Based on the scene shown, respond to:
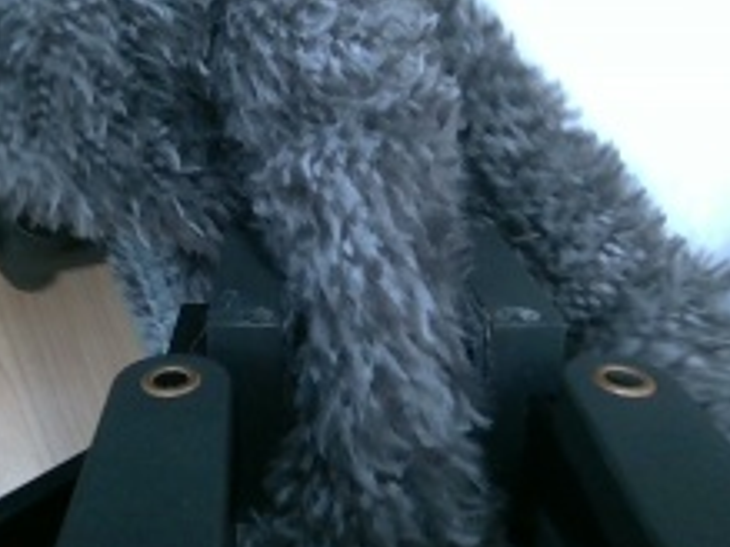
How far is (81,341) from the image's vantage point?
8.89 inches

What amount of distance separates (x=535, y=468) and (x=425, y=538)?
0.048 feet

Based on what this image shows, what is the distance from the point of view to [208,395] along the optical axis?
6.9cm

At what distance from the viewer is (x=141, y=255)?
0.316ft

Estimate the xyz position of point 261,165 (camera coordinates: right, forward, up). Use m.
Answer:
(-0.013, 0.086, 0.013)

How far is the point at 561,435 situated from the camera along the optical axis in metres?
0.07

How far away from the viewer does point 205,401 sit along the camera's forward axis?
68mm

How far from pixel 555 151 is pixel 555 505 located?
4.5 centimetres

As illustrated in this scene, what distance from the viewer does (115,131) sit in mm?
90

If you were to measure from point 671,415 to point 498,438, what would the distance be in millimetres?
17

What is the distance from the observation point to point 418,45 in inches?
3.54

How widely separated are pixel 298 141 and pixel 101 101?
26 millimetres

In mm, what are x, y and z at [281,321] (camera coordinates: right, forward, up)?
(-9, 77, -5)

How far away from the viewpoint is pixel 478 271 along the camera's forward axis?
0.09 m

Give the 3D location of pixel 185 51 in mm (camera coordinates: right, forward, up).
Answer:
(-23, 89, 28)

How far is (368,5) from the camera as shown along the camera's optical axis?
0.09 meters

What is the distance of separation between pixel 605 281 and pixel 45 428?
18.2 centimetres
